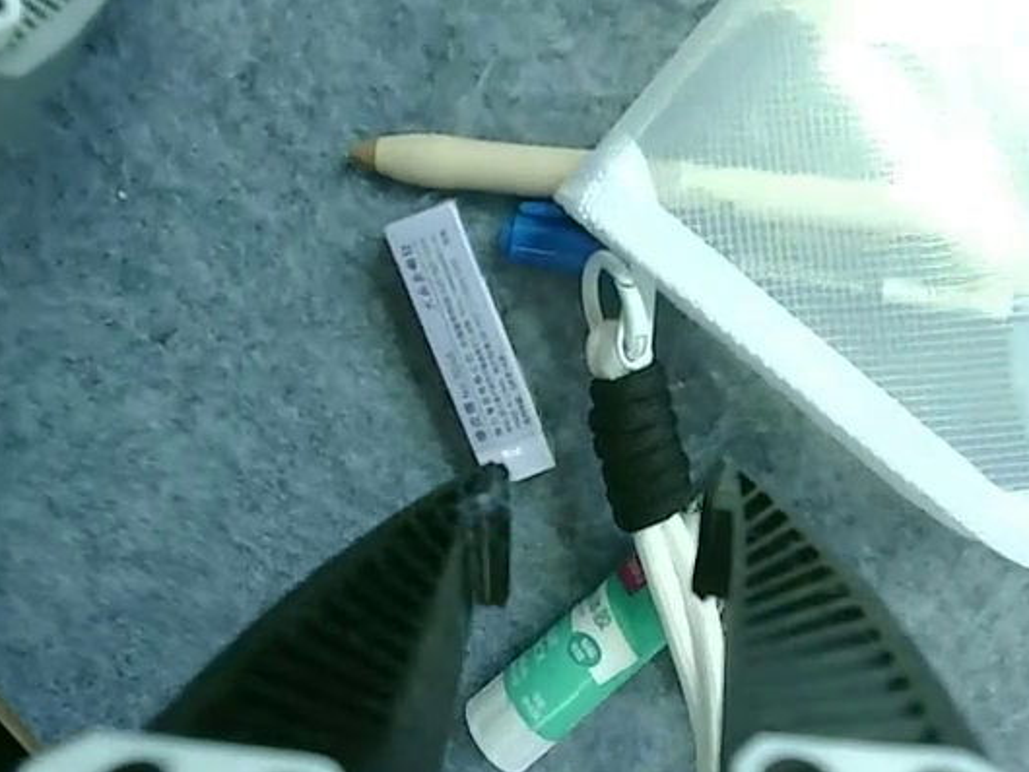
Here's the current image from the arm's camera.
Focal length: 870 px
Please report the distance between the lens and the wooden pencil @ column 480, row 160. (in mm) 179 mm.
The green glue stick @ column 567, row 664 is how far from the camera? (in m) 0.191 m.
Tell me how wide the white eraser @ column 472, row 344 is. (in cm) 1.6 cm.
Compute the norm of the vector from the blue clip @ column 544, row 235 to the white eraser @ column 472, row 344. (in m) 0.027 m.
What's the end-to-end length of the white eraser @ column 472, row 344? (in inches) 2.3 in.
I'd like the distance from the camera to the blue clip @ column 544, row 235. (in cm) 18.1 cm.
